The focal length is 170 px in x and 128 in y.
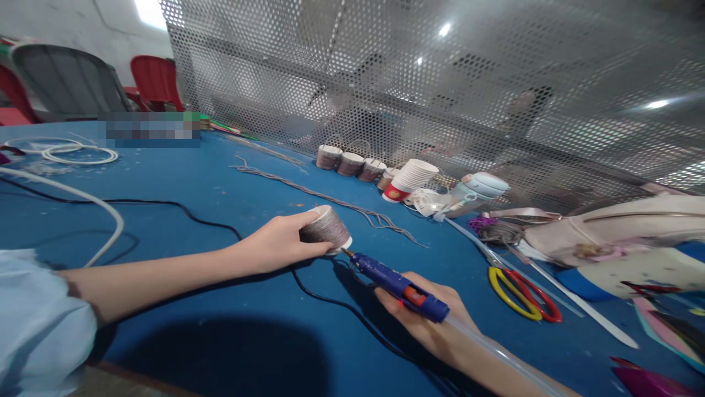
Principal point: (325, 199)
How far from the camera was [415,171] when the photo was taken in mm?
387

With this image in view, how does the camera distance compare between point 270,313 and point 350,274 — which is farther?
point 350,274

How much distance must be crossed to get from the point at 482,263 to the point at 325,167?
47.3cm

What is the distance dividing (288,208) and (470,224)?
50.5 cm

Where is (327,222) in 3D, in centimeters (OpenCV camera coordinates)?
(0.2, 3.8, 21.8)

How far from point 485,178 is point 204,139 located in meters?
0.727

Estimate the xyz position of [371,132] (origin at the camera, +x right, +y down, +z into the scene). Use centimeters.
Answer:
(22.5, -43.7, 83.9)

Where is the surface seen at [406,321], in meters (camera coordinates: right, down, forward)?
(0.076, 0.151, 0.162)

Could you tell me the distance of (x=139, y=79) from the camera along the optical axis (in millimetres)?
1390

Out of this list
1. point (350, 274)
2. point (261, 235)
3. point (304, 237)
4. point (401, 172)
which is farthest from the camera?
point (401, 172)

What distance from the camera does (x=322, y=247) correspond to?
7.78 inches

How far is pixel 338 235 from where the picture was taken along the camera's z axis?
22.9cm

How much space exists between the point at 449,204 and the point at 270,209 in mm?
434

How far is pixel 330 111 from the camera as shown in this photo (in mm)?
723

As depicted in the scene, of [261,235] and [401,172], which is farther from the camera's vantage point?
[401,172]

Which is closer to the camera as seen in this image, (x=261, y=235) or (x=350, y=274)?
(x=261, y=235)

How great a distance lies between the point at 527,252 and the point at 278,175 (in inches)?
26.70

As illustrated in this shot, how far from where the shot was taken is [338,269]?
0.814 ft

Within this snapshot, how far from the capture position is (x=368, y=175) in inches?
20.02

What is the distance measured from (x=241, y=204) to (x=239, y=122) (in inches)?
18.33

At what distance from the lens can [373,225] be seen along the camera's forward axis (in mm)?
357

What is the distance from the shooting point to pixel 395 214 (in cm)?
41.7

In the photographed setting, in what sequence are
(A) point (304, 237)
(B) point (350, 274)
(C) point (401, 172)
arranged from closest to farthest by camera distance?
(A) point (304, 237) < (B) point (350, 274) < (C) point (401, 172)
